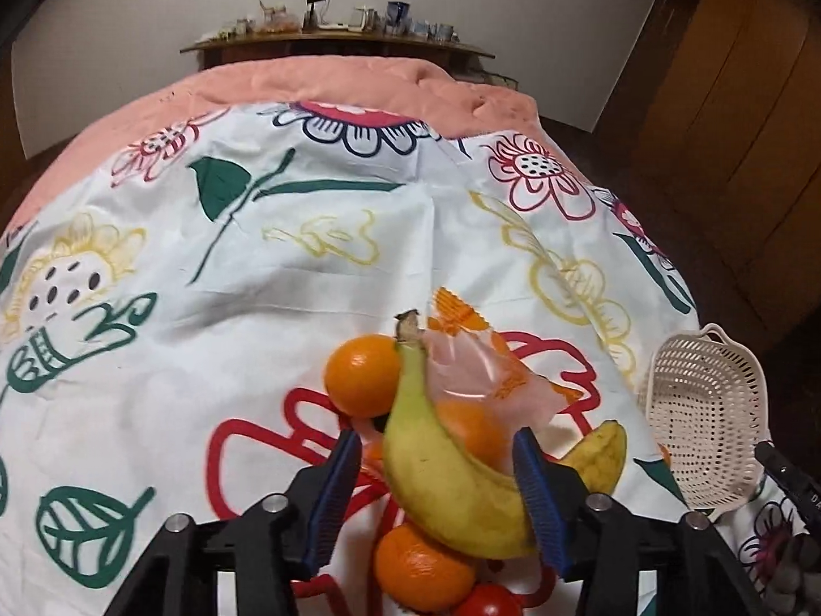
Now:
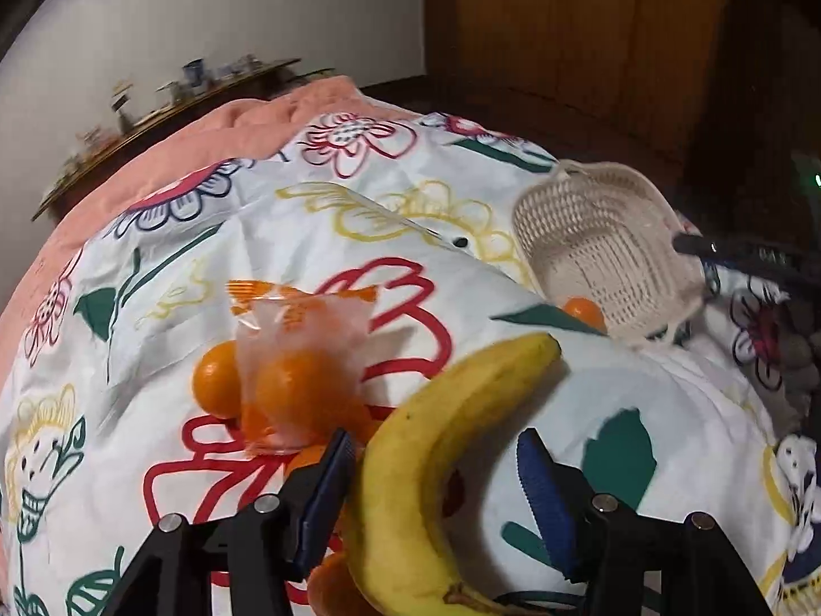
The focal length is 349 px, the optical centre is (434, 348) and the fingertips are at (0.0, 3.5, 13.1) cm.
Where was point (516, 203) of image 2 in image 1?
[665, 340]
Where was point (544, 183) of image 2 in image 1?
[691, 335]
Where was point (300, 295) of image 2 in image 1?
[511, 359]
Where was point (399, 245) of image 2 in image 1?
[580, 336]
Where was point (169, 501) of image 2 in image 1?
[242, 475]
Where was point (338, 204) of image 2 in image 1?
[534, 252]
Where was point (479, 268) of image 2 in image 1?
[630, 396]
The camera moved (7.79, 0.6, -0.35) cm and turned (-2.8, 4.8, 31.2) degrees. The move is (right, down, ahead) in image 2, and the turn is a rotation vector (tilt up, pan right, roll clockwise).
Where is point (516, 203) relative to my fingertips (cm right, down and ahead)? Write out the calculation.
Match in image 1: (665, 340)
Lens distortion: too large to triangulate
Depth by eye ≈ 28.7 cm
Right of the camera ≈ 7.4 cm
Down from the camera ≈ -12.9 cm
From the fingertips = (right, down, depth) - fingertips = (7.4, -12.9, 28.7) - (0.0, 3.5, 13.1) = (7.4, -16.4, 15.6) cm
Would closing now pinch that exact spot? no
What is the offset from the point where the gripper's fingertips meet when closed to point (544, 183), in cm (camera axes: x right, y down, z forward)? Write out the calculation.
Match in image 1: (691, 335)
Lens distortion: too large to triangulate
Depth by eye ≈ 28.8 cm
Right of the camera ≈ 10.4 cm
Down from the camera ≈ -15.4 cm
From the fingertips = (right, down, depth) - fingertips = (10.4, -15.4, 28.8) - (0.0, 3.5, 13.1) = (10.4, -18.9, 15.7) cm
Would closing now pinch that exact spot? no
